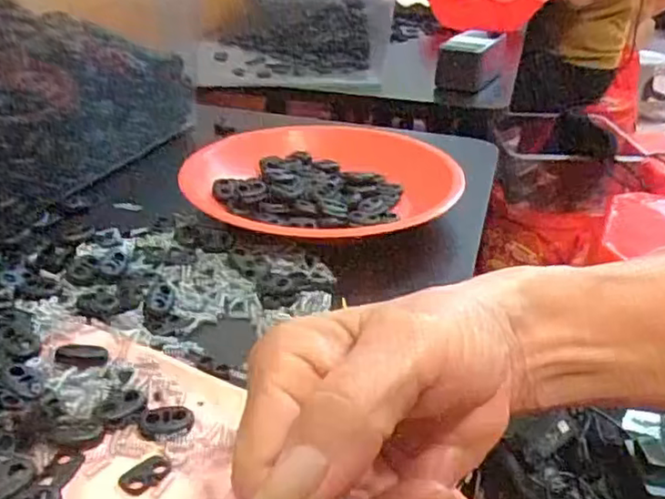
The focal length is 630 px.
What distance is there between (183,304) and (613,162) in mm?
1193

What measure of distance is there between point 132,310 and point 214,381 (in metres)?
0.070

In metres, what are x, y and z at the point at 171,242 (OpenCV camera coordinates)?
(-0.098, -0.004, 0.388)

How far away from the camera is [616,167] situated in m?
1.300

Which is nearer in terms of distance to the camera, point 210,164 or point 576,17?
point 210,164

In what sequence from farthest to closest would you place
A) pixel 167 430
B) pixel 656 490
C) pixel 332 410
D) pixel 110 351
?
pixel 656 490 > pixel 110 351 > pixel 167 430 > pixel 332 410

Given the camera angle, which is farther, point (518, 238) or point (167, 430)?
point (518, 238)

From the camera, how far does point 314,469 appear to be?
150 millimetres

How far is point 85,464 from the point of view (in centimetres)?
24.4

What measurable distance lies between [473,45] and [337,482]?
2.262 ft

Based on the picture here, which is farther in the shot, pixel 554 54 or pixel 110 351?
pixel 554 54

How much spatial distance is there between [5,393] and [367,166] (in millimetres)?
313

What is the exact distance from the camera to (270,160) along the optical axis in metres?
0.501

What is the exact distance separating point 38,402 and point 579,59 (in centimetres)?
172.8

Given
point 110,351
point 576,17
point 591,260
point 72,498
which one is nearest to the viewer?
point 72,498

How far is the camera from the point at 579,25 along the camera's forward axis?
63.07 inches

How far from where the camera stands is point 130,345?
303mm

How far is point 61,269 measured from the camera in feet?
1.151

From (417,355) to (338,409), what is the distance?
2.7 cm

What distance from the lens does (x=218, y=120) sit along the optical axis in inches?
23.63

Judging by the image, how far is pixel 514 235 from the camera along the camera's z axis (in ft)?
4.586

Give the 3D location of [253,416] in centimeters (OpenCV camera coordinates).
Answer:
(-2.2, 4.6, 17.5)

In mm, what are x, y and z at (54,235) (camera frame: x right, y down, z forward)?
(-174, -9, 401)
